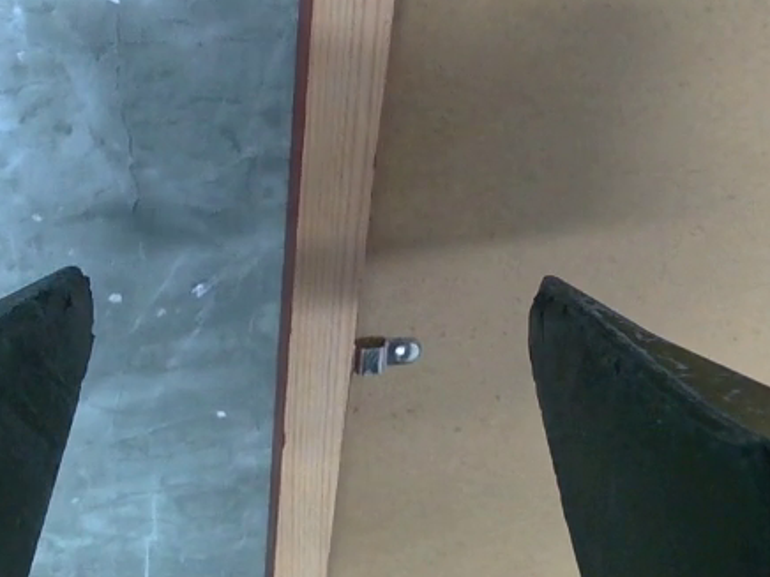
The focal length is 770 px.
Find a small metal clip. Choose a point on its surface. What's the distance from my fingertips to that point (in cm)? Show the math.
Where the fingertips would meet: pixel (309, 286), depth ≈ 14.9 cm
Small metal clip: pixel (382, 352), depth ≈ 18.5 cm
Ahead = object depth − fingertip depth = 18.5 − 14.9 = 3.6 cm
Right of the fingertips ≈ 1.6 cm
Down from the fingertips ≈ 2.0 cm
Total distance = √(ahead² + right² + down²) = √(3.6² + 1.6² + 2.0²) = 4.4 cm
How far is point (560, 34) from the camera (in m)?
0.155
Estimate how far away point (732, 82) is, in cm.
16.7
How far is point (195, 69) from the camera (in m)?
0.152
